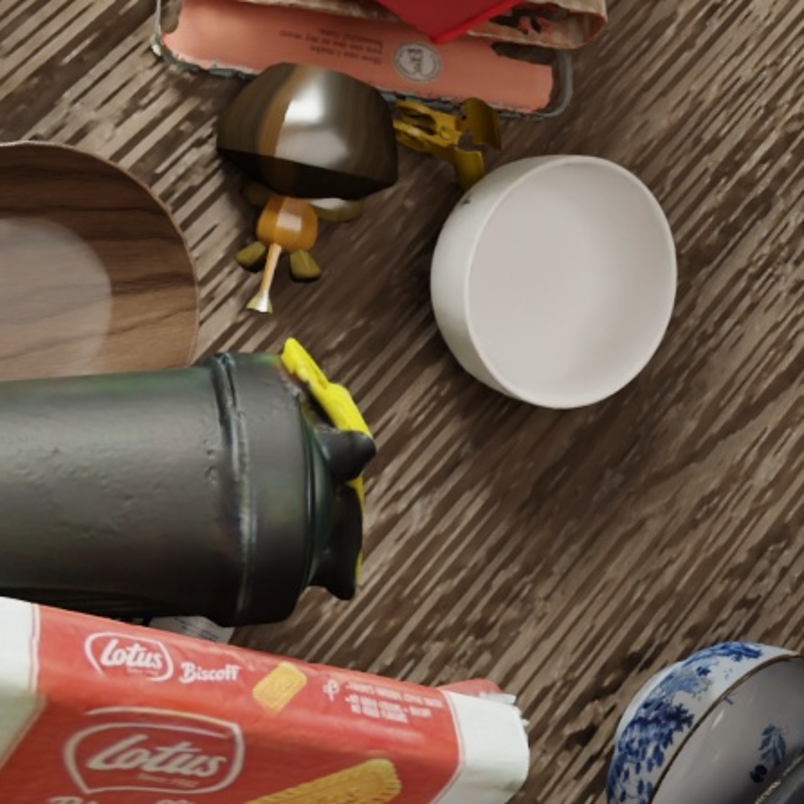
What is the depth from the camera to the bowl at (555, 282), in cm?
69.1
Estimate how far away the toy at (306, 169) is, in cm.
65.2
